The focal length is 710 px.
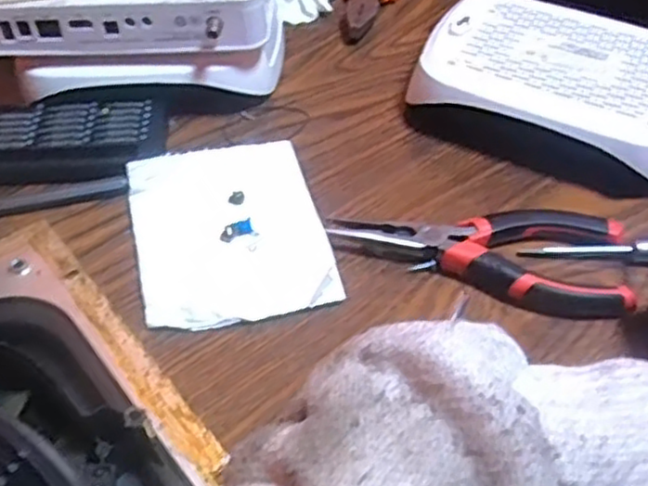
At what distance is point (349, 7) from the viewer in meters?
0.525

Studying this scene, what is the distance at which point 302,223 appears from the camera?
396 millimetres

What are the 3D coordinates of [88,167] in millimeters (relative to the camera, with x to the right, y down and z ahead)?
(-141, -45, 420)

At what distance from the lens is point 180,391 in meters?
0.334

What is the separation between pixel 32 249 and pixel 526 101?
29.2 cm

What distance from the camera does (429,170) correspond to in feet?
1.434

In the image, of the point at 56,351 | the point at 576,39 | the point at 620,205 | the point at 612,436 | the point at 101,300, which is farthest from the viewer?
the point at 576,39

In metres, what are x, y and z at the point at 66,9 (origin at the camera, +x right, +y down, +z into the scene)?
(-0.150, -0.136, 0.406)

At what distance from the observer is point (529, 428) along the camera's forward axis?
0.558 ft

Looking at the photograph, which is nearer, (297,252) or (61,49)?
(297,252)

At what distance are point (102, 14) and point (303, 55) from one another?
0.150 metres

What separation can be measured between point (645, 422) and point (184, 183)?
29.7cm

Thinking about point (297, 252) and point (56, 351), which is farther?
point (297, 252)

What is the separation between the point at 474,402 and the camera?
174mm

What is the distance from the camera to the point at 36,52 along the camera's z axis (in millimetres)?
423

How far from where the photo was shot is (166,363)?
343mm

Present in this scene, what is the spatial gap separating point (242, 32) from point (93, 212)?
0.138m

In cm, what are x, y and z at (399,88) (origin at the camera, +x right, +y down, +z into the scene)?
(5.0, -10.3, 47.5)

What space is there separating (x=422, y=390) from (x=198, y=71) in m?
0.308

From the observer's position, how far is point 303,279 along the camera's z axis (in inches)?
14.54

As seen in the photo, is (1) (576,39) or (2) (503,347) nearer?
(2) (503,347)

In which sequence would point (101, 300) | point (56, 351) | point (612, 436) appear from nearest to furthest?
1. point (612, 436)
2. point (56, 351)
3. point (101, 300)

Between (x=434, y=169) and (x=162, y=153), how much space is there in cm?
16.6
